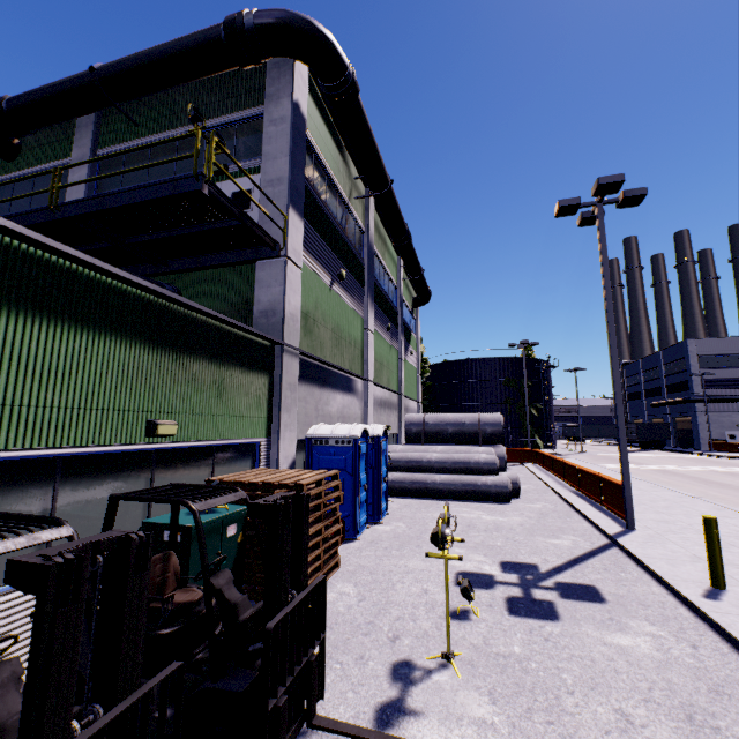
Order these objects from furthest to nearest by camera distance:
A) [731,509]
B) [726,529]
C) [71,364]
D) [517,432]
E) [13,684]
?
[517,432] > [731,509] > [726,529] > [71,364] > [13,684]

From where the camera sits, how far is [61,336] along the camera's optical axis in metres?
4.80

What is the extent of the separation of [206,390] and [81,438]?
2474mm

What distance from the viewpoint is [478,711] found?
3816 millimetres

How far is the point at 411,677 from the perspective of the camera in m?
4.34

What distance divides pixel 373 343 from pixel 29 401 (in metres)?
14.9

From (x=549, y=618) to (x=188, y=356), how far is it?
7.48m

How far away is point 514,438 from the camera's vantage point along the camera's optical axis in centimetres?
4775

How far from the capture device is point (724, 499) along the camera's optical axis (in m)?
15.9

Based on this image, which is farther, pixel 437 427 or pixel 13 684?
pixel 437 427

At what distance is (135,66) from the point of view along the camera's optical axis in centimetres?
1118

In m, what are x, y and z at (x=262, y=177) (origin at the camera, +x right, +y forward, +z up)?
(-3.15, 10.89, 5.67)

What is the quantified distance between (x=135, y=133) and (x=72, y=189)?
3.06 m

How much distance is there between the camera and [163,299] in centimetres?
638

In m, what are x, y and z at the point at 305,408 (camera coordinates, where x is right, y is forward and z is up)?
(-1.99, 11.47, -1.20)

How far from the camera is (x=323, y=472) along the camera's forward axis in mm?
7969

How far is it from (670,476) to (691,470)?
5.30 m

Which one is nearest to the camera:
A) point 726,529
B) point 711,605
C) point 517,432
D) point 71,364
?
point 71,364

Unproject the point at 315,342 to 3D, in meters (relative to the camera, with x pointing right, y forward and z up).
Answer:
(-1.80, 12.41, 0.91)

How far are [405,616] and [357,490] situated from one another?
4113 millimetres

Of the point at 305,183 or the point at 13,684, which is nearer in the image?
the point at 13,684

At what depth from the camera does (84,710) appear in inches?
84.7

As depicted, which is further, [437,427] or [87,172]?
[437,427]
